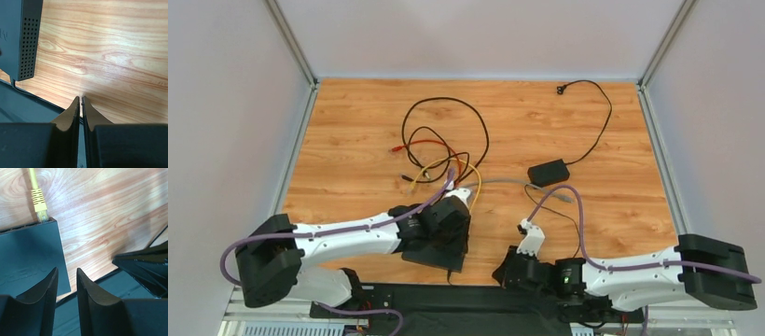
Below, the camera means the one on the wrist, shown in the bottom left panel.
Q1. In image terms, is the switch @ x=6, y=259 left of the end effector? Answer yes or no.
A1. yes

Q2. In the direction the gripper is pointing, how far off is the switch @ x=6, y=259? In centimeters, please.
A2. around 0.7 cm

